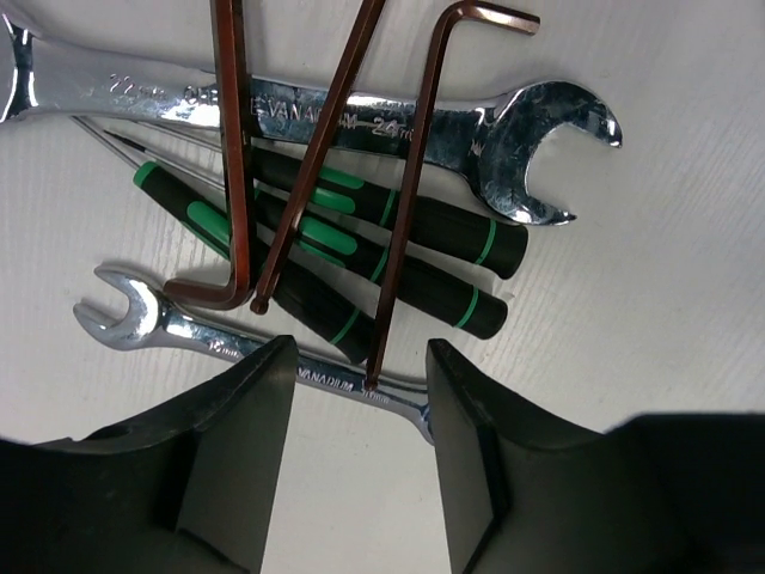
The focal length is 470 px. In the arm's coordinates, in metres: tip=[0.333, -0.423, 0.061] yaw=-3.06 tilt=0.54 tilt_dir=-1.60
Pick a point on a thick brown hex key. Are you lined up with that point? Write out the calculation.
Thick brown hex key: pixel (360, 38)
Where the gripper would land: (359, 329)
Error right in the picture ~ 0.001 m
Error up in the picture ~ 0.091 m
Picture right, in the arm's axes = (cos(yaw), sin(yaw)) = (cos(-3.06), sin(-3.06)) = (-0.997, -0.082)
Picture up, in the arm's axes = (-sin(yaw), cos(yaw)) = (0.082, -0.997)
Move = error right * picture right + error up * picture up = 0.001 * (-0.997, -0.082) + 0.091 * (0.082, -0.997) = (0.006, -0.091) m
Target = tip + move = (0.333, -0.423) + (0.006, -0.091) = (0.339, -0.514) m
Length of the move = sqrt(0.006**2 + (-0.091)**2) = 0.091 m
Lined up (within 0.02 m)? 0.091 >= 0.02, so no
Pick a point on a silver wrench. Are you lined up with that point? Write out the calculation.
Silver wrench: pixel (155, 322)
Where the gripper would land: (359, 329)
Error right in the picture ~ -0.075 m
Error up in the picture ~ -0.002 m
Picture right, in the arm's axes = (cos(yaw), sin(yaw)) = (cos(-3.06), sin(-3.06)) = (-0.997, -0.082)
Picture up, in the arm's axes = (-sin(yaw), cos(yaw)) = (0.082, -0.997)
Move = error right * picture right + error up * picture up = -0.075 * (-0.997, -0.082) + (-0.002) * (0.082, -0.997) = (0.075, 0.008) m
Target = tip + move = (0.333, -0.423) + (0.075, 0.008) = (0.408, -0.415) m
Length of the move = sqrt(0.075**2 + 0.008**2) = 0.075 m
Lined up (within 0.02 m)? 0.075 >= 0.02, so no
